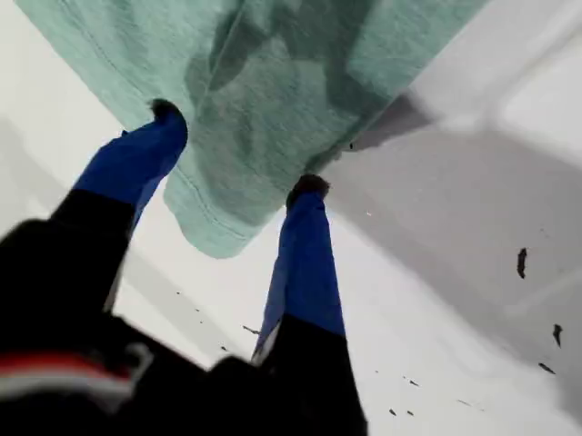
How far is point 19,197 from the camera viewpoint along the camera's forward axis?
253 mm

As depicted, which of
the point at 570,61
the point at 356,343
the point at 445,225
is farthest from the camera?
the point at 356,343

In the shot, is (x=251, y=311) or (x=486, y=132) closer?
(x=486, y=132)

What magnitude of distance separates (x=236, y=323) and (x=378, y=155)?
0.414 ft

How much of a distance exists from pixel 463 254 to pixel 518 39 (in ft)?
0.219

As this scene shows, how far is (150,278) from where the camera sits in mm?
240

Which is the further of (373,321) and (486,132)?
(373,321)

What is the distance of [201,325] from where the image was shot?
0.242 m

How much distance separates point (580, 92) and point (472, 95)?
2.4 centimetres

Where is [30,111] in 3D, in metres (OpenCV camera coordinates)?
(-0.117, -0.049, 0.204)

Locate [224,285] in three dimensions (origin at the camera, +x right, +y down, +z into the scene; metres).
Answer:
(-0.030, 0.032, 0.212)

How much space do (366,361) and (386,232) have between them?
7.3 cm

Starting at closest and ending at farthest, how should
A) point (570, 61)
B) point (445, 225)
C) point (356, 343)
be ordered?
point (570, 61), point (445, 225), point (356, 343)

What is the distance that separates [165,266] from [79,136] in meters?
0.073

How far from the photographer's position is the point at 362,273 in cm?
16.9

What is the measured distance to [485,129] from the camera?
0.122 m

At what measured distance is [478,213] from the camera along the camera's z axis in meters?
0.135

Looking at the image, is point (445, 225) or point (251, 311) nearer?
point (445, 225)

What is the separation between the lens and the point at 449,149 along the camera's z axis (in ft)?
0.423

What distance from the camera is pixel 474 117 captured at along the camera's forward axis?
121 millimetres

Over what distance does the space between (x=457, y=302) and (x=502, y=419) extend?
63mm

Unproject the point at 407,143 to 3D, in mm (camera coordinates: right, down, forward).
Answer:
(36, -22, 134)

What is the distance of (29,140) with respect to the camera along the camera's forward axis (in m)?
0.216
